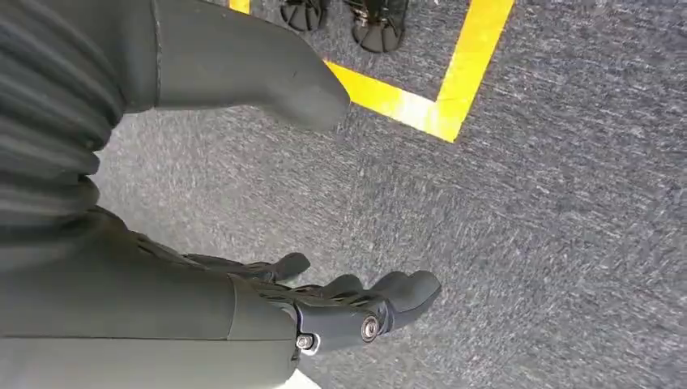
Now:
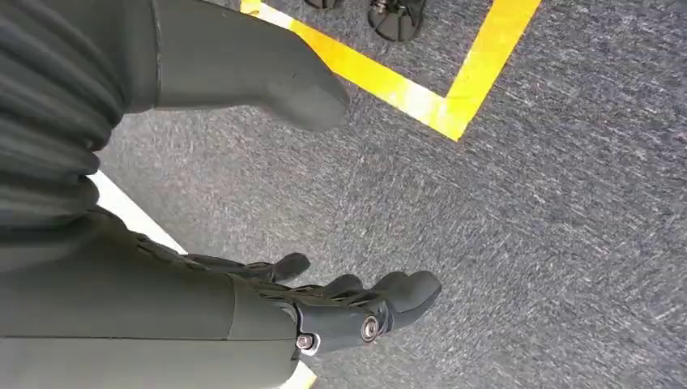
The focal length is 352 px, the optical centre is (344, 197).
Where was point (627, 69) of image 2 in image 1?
[610, 50]
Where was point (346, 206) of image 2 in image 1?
[351, 221]
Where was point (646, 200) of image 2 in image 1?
[650, 178]
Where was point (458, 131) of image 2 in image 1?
[453, 132]
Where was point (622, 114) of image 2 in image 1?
[612, 95]
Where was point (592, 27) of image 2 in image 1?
[569, 15]
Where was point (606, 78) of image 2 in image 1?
[590, 62]
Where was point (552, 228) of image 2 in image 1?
[560, 218]
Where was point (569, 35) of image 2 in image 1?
[547, 25]
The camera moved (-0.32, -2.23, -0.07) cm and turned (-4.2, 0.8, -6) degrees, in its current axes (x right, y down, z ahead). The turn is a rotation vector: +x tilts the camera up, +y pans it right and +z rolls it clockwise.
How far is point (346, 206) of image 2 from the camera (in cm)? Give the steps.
Match in image 1: (351, 221)
Lens distortion: small
Corrected for the turn = (351, 221) rotated by (4.2, -0.8, 6) degrees = (345, 196)
Disparity in y = 196 - 206 = -10 px
Pixels from centre = 196 - 197 = -1 px
Depth = (focal length * move down - pixels from centre * move ahead) / disparity = (352 * (-2.23) - (-1) * (-0.07)) / (-10) = (-784.96 - 0.07) / (-10) = -785.03 / (-10) = 78.5 cm
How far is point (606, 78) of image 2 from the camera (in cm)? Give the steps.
Match in image 1: (590, 62)
Lens distortion: small
Corrected for the turn = (590, 62) rotated by (4.2, -0.8, 6) degrees = (604, 60)
Disparity in y = 60 - 78 = -18 px
Pixels from centre = 60 - 197 = -137 px
Depth = (focal length * move down - pixels from centre * move ahead) / disparity = (352 * (-2.23) - (-137) * (-0.07)) / (-18) = (-784.96 - 9.59) / (-18) = -794.55 / (-18) = 44.1 cm
